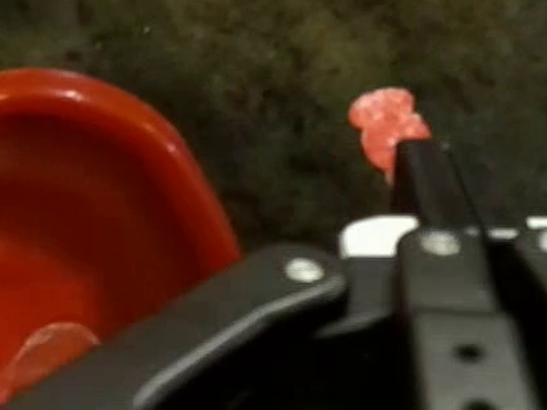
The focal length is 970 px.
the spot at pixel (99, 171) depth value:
0.234 m
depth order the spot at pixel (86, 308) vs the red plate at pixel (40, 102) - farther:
the spot at pixel (86, 308)
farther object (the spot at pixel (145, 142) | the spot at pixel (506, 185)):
the spot at pixel (506, 185)
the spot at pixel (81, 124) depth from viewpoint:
0.223 m
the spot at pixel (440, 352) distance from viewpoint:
0.099 m
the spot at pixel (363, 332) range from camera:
0.123 m
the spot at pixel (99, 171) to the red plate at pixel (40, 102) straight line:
0.024 m
